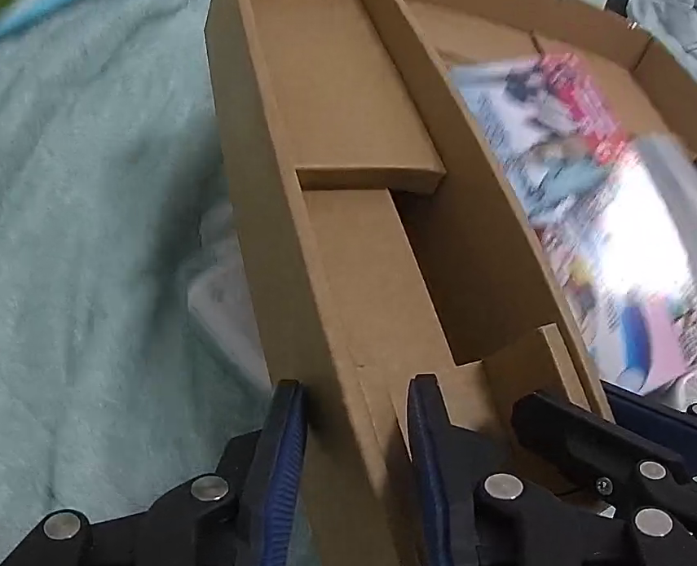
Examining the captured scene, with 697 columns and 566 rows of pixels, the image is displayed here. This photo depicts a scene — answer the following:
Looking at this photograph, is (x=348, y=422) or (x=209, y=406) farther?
(x=209, y=406)

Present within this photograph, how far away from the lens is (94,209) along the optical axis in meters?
0.243

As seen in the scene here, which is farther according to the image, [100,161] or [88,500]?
[100,161]

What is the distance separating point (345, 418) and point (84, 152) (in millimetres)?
252

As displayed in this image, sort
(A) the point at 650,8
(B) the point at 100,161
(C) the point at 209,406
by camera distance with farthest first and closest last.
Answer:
1. (A) the point at 650,8
2. (B) the point at 100,161
3. (C) the point at 209,406

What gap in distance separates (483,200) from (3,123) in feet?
0.976

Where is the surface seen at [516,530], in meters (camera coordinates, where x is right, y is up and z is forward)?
(0.025, -0.038, 0.066)

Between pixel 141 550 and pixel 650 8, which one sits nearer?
pixel 141 550

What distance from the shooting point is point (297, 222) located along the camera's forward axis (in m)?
0.125

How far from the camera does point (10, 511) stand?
0.481ft

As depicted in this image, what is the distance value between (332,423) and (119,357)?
12.9 cm

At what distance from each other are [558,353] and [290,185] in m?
0.091

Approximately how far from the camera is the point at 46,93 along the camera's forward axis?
0.290 metres

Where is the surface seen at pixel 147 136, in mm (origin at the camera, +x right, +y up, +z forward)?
(-127, 91, 291)

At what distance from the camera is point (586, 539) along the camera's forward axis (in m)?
0.066

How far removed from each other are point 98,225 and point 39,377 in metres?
0.089

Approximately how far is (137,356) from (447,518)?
0.550ft

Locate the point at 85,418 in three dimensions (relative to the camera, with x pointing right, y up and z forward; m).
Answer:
(-0.106, -0.056, 0.179)

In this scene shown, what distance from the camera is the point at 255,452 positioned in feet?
0.293

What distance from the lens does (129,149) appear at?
10.95 inches

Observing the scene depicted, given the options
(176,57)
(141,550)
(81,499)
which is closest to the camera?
(141,550)

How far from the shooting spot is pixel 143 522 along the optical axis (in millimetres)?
68

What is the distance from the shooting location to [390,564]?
9.6 cm
